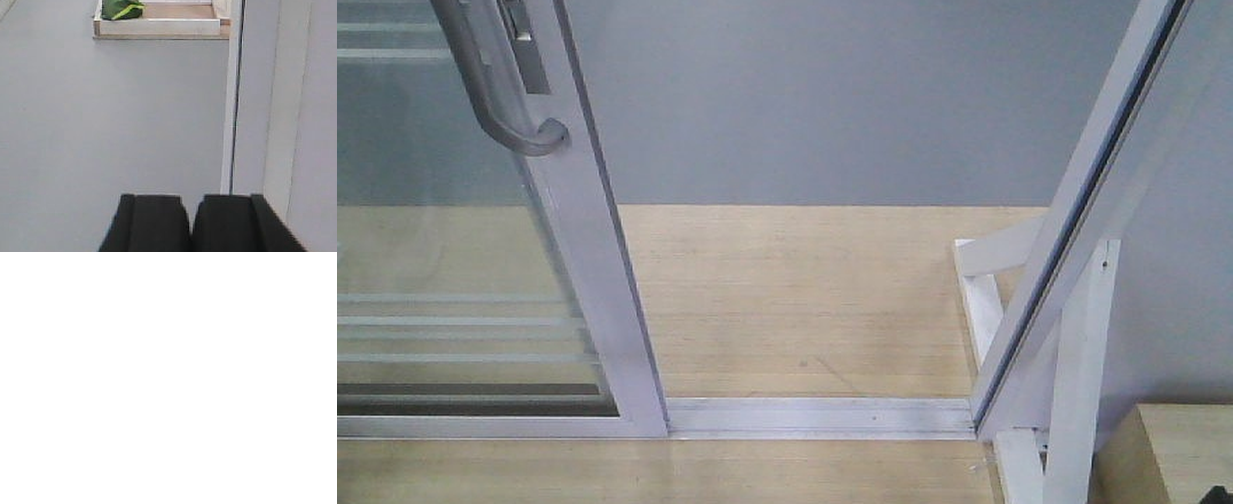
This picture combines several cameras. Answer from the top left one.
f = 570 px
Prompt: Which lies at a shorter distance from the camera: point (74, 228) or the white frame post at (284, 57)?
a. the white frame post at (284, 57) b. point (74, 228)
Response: a

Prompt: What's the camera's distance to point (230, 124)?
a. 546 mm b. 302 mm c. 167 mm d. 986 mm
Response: a

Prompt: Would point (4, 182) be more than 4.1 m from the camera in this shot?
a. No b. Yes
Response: a

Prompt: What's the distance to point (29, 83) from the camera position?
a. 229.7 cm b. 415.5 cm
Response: a

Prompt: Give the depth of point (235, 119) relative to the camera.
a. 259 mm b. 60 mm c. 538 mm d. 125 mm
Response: c

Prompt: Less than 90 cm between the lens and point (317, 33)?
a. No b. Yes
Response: b

